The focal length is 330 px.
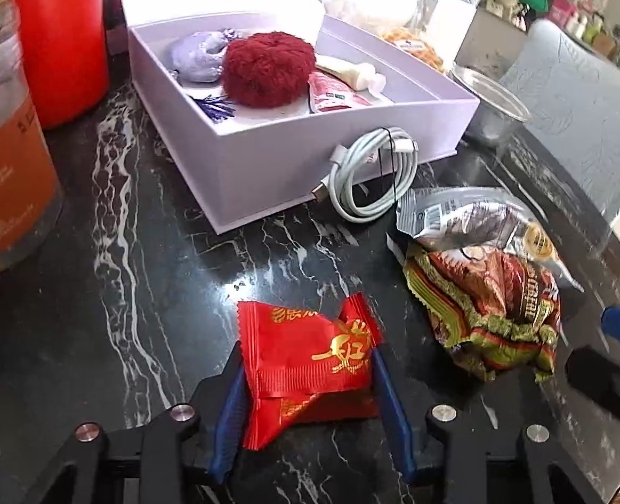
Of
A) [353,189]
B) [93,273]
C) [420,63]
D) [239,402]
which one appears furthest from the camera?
[420,63]

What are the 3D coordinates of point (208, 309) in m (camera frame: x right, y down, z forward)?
(-0.046, 0.025, 0.140)

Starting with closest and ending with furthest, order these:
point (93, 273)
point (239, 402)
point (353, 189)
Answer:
1. point (239, 402)
2. point (93, 273)
3. point (353, 189)

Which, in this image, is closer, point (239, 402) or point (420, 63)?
point (239, 402)

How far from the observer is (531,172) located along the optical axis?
296mm

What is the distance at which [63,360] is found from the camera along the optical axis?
109 millimetres

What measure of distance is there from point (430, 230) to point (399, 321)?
49 millimetres

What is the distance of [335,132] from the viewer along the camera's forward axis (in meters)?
0.160

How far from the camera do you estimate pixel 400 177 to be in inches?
8.01

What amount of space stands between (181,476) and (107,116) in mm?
267

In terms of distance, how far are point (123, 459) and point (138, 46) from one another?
270mm

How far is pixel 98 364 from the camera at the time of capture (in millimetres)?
113

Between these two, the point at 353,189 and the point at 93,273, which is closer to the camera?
the point at 93,273

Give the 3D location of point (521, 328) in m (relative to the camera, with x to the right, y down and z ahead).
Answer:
(0.091, 0.032, 0.117)

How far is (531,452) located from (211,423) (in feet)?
0.264

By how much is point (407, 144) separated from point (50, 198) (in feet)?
0.695

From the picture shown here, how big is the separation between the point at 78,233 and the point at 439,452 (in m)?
0.190

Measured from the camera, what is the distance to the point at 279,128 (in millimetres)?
138

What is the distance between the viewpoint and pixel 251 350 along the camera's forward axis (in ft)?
0.327

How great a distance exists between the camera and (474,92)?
0.248m

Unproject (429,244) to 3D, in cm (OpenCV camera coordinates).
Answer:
(6.3, -0.5, 16.5)

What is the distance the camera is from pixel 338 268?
0.167 meters

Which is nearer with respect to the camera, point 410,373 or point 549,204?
point 410,373
